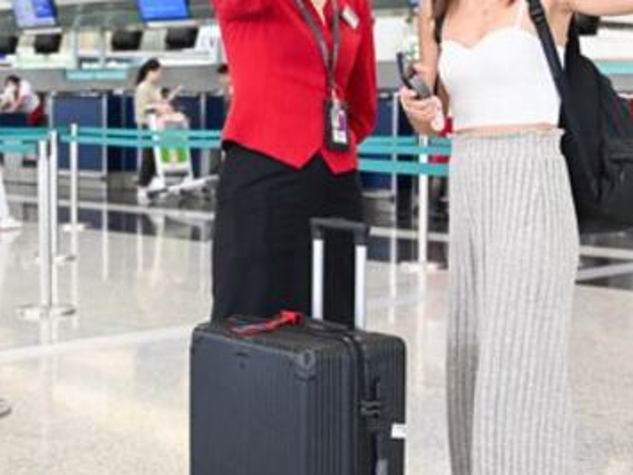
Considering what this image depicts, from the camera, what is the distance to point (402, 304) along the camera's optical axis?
27.2 ft

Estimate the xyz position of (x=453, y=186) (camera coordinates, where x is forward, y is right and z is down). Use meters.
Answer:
(3.12, 0.32, -0.12)

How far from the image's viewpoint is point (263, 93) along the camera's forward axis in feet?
10.8

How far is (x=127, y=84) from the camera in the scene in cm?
2179

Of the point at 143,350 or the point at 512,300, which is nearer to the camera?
the point at 512,300

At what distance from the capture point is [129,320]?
7681mm

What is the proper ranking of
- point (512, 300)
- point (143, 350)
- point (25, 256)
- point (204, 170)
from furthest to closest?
1. point (204, 170)
2. point (25, 256)
3. point (143, 350)
4. point (512, 300)

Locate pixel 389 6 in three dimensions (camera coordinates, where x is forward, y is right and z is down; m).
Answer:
(21.85, 1.21, -3.82)

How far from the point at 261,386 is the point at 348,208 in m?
0.66

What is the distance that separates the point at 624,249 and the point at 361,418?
9.44 m

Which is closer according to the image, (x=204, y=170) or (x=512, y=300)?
(x=512, y=300)

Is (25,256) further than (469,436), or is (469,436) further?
(25,256)

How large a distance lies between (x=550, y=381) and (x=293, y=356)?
1.98 ft

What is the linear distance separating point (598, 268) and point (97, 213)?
22.3 ft

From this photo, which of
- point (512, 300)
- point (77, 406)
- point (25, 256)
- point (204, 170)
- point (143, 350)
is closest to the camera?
point (512, 300)

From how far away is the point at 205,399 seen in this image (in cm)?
310

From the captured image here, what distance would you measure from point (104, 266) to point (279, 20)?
7118 millimetres

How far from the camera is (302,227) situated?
334 centimetres

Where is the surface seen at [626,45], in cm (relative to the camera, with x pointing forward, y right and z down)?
(1826, 429, -265)

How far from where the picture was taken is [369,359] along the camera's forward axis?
292 centimetres

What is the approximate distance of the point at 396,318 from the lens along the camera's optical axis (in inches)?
304

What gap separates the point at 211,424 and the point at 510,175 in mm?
898

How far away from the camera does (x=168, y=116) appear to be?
16.6 meters
